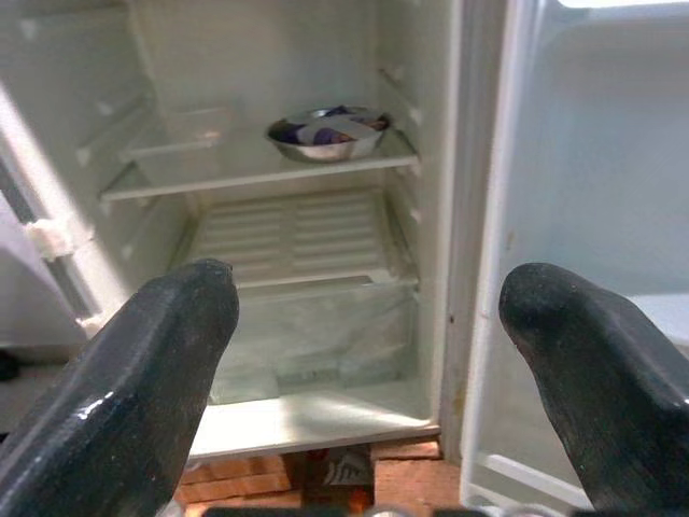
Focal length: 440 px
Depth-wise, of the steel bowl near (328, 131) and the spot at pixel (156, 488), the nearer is the spot at pixel (156, 488).
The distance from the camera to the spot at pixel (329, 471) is 31.1 inches.
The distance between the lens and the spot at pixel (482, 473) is 19.0 inches.
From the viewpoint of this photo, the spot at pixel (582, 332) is 2.9 inches away.
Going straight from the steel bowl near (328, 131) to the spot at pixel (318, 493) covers 24.1 inches.
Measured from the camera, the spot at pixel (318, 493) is 29.9 inches away.
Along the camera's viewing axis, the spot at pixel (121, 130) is 22.1 inches out.
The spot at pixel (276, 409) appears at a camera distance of 27.6 inches.
